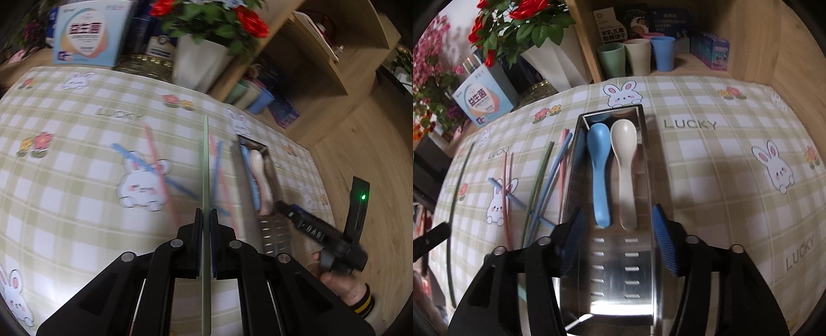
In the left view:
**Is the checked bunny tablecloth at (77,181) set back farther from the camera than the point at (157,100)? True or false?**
False

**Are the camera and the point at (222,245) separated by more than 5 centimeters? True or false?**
True

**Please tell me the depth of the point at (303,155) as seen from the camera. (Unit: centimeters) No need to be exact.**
The depth is 60 centimeters.

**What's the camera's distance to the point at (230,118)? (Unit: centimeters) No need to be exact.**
About 42 centimeters from the camera.

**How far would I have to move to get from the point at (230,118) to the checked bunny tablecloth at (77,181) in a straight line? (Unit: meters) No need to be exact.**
roughly 0.39 meters

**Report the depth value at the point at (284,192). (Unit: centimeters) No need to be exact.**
Estimated at 37 centimeters.

